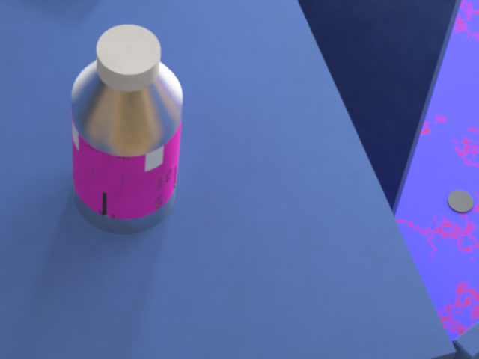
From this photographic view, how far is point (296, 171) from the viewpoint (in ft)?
2.697

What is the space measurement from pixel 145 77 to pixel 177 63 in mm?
155

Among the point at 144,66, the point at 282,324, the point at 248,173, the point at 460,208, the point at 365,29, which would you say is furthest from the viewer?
the point at 460,208

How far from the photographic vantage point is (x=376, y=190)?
81.9 cm

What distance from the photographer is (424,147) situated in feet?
4.536

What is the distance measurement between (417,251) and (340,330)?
560 mm

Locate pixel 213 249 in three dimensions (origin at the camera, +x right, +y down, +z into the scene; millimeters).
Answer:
(-14, 37, 790)

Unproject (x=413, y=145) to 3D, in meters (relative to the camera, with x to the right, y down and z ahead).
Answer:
(0.139, -0.027, 1.201)

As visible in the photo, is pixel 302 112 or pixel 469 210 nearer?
pixel 302 112

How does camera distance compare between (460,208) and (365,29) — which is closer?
(365,29)

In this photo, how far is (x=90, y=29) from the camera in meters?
0.866

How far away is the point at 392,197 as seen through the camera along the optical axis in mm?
1261

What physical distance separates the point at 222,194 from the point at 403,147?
0.420m

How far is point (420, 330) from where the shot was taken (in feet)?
2.536

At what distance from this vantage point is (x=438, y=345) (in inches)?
30.25

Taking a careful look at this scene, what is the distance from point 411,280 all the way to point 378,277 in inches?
0.68

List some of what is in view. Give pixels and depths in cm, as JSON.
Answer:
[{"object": "bottle", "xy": [126, 133], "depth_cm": 71.9}]

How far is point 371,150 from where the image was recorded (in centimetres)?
123.1
